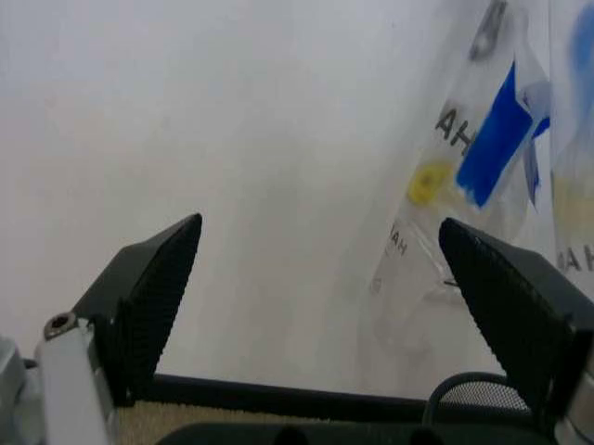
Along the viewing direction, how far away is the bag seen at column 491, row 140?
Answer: 0.46 m.
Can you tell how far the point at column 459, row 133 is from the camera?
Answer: 0.46 m.
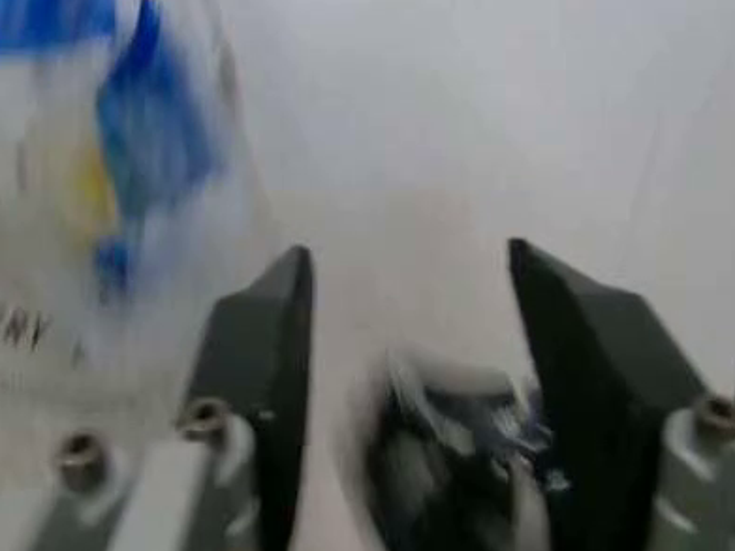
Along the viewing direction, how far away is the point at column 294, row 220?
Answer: 0.51 m.
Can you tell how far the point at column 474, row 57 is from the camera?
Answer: 0.47 m.
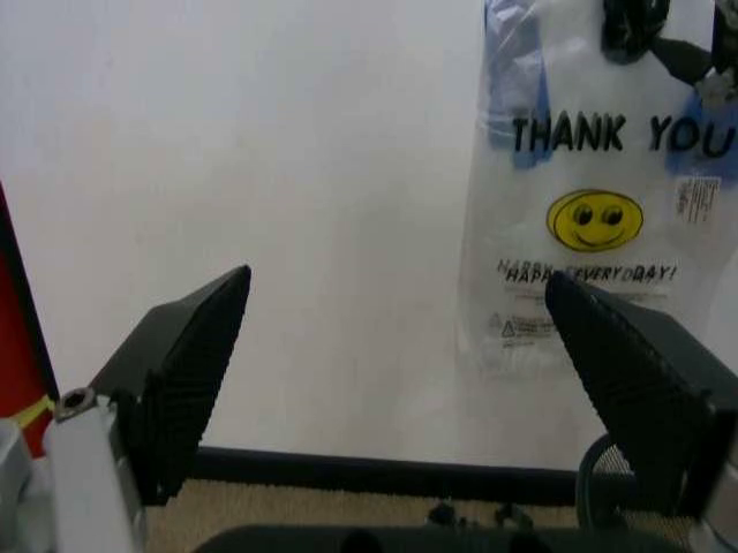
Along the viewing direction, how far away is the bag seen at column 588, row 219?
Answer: 0.47 m.
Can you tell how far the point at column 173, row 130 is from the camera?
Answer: 0.47 m.
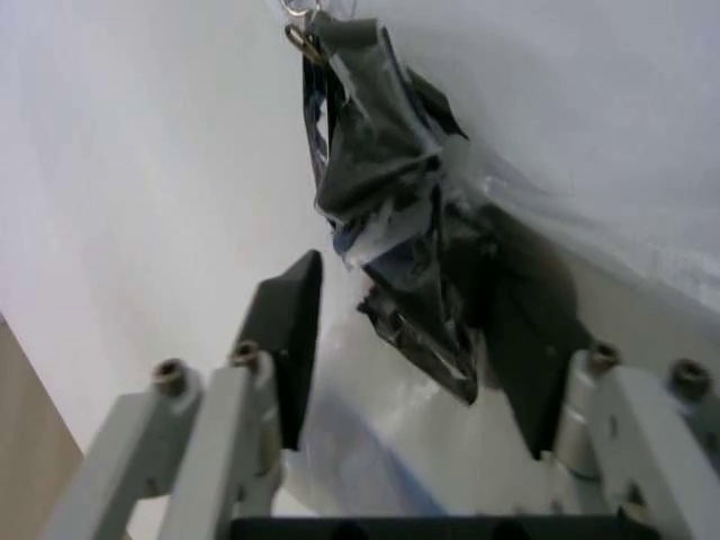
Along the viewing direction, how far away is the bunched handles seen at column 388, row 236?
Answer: 0.11 m.
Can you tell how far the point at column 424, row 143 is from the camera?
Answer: 0.10 m.
